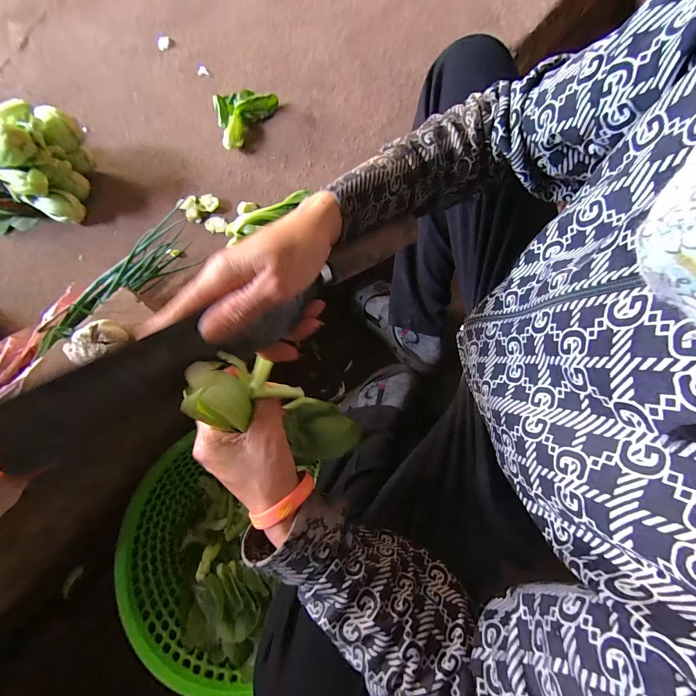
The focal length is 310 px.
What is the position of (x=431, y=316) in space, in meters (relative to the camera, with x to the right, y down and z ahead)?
(0.142, -0.054, 0.523)

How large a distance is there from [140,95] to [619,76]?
81.0 centimetres

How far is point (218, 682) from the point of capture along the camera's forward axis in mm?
424

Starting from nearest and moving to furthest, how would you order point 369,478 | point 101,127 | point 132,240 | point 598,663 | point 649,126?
point 598,663, point 649,126, point 369,478, point 132,240, point 101,127

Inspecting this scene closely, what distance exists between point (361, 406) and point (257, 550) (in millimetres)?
271

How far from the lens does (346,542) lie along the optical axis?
24.9cm

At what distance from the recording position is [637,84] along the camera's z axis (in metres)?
0.183

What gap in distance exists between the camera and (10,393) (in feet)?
1.219

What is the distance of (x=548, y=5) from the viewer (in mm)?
651

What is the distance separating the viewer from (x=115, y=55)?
2.214 ft

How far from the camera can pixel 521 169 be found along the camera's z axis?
279mm

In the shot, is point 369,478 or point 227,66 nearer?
point 369,478

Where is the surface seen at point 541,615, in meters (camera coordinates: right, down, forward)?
(0.114, 0.158, 0.182)

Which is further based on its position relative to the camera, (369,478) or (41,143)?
(41,143)

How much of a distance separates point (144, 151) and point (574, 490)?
2.694 feet

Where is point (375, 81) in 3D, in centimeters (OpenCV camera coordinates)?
(5.6, -54.0, 62.4)

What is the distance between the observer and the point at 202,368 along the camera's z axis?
217mm

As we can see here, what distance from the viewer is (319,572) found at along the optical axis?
22.7cm

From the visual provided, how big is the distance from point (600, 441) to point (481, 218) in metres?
0.304

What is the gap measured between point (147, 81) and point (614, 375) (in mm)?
909

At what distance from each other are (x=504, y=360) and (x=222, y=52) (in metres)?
0.834

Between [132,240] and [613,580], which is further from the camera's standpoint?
[132,240]

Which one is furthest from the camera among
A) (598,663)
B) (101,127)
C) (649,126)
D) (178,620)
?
(101,127)
